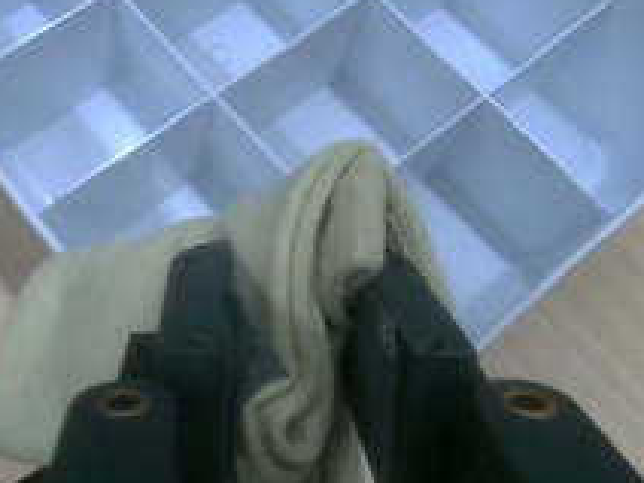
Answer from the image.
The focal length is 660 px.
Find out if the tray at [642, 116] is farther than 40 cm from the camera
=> No
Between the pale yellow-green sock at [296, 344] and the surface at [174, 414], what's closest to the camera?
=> The surface at [174, 414] sits closer.
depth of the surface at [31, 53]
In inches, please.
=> It's 9.3 in away.
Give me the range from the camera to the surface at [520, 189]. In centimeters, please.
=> Around 27.1 cm.
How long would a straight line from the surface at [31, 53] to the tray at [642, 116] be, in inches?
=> I'd say 9.8 in.
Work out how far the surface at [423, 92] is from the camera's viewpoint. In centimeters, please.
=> Somewhere near 27.9 cm.
